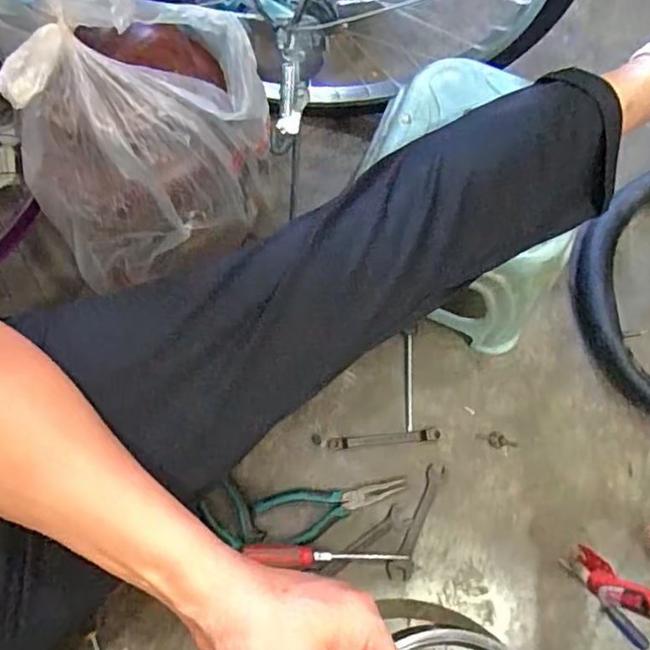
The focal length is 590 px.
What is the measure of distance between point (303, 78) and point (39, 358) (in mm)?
433

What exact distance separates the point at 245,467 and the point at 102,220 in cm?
35.7

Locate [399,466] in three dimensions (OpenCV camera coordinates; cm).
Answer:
(9.4, 17.9, 76.2)

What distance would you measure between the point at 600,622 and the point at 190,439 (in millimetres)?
587

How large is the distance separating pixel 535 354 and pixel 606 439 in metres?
0.137

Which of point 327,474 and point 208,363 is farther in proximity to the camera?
point 327,474

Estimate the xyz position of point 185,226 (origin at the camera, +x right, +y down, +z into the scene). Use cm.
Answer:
(-14.0, -9.8, 58.4)

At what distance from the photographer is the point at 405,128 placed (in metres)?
0.636

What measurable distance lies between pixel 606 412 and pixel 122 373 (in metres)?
0.651

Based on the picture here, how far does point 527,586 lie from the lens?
74.8 centimetres

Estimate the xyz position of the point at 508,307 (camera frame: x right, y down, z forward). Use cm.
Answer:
(20.9, -2.1, 68.4)

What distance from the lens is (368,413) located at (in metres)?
0.782

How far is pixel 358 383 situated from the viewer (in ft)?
2.647

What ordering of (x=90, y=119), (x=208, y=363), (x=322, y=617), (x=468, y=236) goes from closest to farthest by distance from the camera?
(x=322, y=617)
(x=208, y=363)
(x=90, y=119)
(x=468, y=236)

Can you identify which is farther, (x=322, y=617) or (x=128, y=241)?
(x=128, y=241)

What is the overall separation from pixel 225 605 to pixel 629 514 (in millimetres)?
623

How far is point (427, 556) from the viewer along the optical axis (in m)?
0.741

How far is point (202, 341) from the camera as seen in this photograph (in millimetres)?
424

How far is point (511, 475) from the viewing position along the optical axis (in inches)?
30.39

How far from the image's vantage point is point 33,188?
55.8cm

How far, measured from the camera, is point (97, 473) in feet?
1.088

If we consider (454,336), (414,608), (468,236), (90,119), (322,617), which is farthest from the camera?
(454,336)

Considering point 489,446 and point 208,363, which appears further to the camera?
point 489,446
